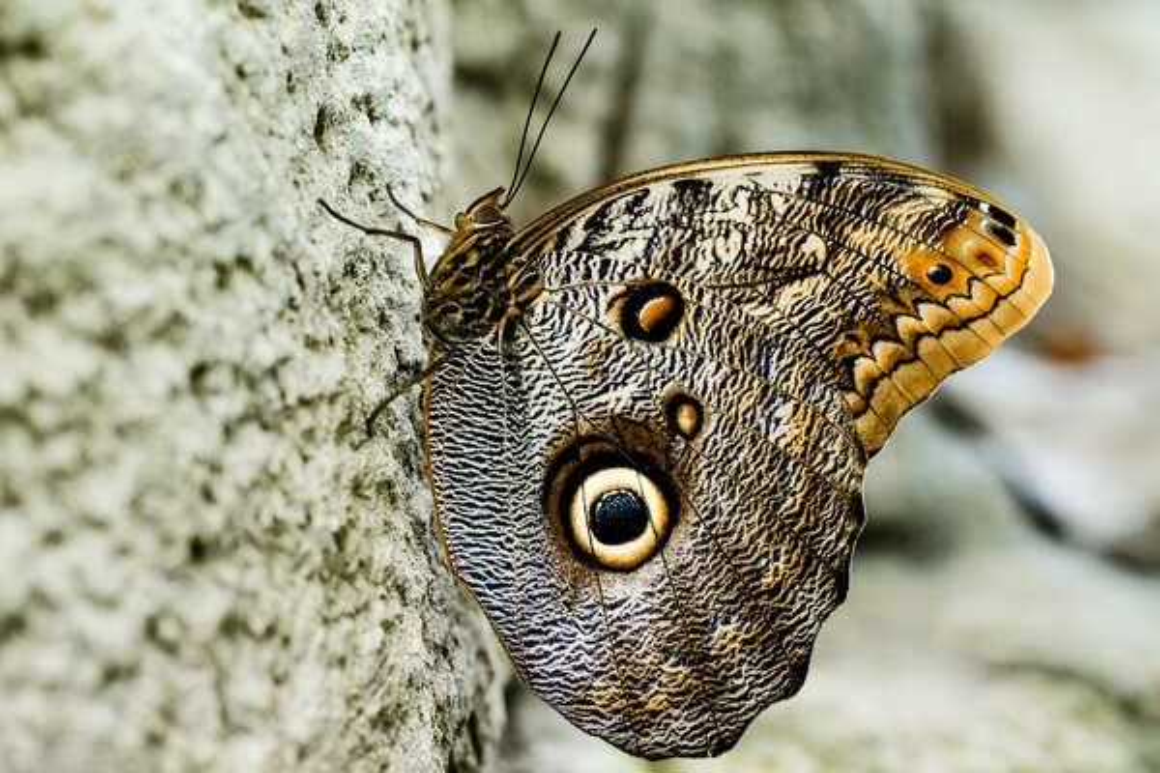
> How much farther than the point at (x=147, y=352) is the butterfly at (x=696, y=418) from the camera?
About 5.1 centimetres.
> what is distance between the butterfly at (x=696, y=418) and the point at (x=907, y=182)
About 4.1 centimetres.
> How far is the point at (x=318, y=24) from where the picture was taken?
Its depth is about 21.7 centimetres.
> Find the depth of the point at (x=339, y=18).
It's about 22.2 centimetres away.
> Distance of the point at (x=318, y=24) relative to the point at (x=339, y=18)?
Around 0.6 centimetres, point to point.
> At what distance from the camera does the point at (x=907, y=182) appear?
Looks like 23.5 centimetres.
